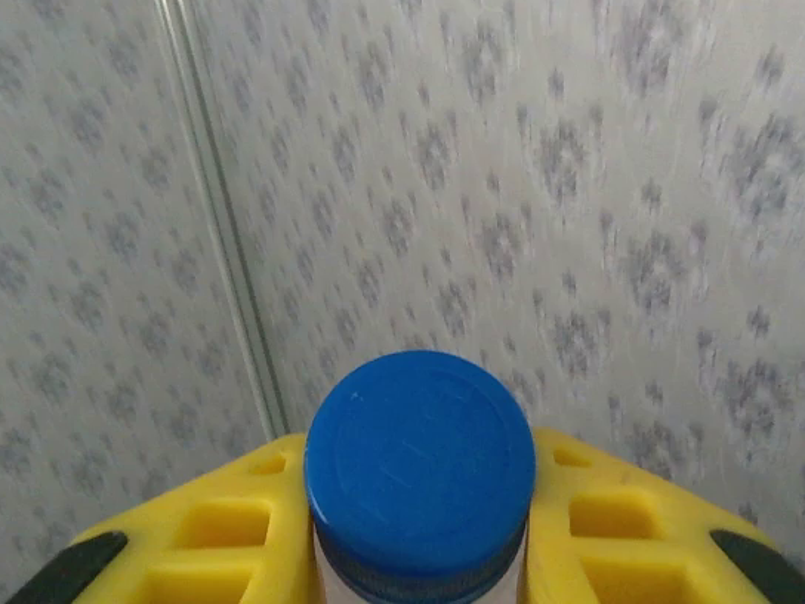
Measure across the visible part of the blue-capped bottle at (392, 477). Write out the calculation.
Real size ≈ 2.7 cm
Edge pixels: (305, 477), (534, 477)
Apparent size = 534 − 305 = 229 px
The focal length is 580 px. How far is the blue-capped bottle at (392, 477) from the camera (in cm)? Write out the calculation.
Distance = focal length × real size ÷ apparent size = 580 × 2.7 ÷ 229 = 6.8 cm
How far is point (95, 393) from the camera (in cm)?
67.2
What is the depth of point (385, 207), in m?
0.512
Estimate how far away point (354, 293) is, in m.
0.597
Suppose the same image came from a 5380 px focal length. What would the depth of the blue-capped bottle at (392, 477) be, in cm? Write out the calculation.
Distance = focal length × real size ÷ apparent size = 5380 × 2.7 ÷ 229 = 63.4 cm
